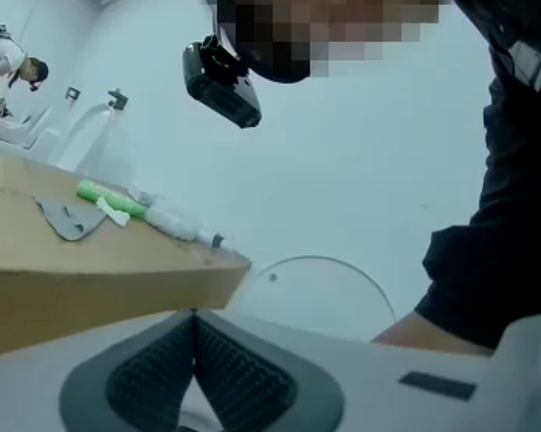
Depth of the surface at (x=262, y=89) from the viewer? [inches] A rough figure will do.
About 35in from the camera.
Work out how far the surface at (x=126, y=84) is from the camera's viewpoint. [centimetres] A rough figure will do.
That's 130cm.
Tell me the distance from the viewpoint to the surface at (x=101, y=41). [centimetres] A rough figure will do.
It's about 172cm away.
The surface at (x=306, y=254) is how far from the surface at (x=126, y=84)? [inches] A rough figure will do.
approx 65in
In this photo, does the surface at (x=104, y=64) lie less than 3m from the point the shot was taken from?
Yep
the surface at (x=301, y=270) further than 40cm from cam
Yep
